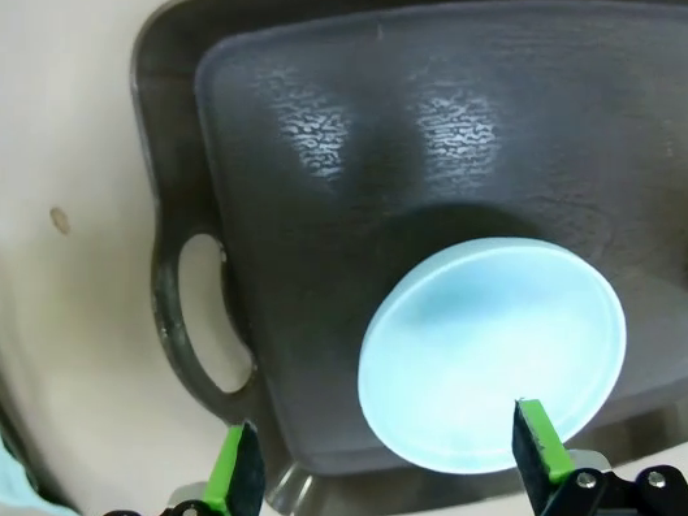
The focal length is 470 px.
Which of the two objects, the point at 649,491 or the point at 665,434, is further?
the point at 665,434

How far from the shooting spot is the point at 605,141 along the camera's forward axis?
210 mm

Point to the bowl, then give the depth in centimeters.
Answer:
(492, 351), 18.8 centimeters

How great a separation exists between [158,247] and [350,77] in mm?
114

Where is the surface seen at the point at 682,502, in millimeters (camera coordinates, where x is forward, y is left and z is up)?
(72, -71, -53)

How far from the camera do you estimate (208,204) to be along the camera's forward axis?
203mm

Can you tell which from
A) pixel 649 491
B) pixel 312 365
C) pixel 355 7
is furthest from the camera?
pixel 312 365

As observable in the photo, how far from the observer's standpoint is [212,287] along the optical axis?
21.8cm

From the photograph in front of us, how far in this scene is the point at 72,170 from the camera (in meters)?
0.190

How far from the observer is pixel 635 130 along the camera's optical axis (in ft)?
0.685

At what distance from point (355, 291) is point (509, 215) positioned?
0.083m

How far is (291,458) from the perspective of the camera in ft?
0.873

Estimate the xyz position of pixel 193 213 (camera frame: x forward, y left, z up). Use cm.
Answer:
(20.3, 6.7, 2.0)

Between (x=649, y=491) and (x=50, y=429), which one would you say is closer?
(x=649, y=491)

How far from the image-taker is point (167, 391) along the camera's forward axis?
0.240 metres

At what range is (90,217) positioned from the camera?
7.86 inches

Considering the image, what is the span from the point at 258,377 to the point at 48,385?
12.9cm

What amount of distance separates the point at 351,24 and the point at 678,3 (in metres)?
0.174
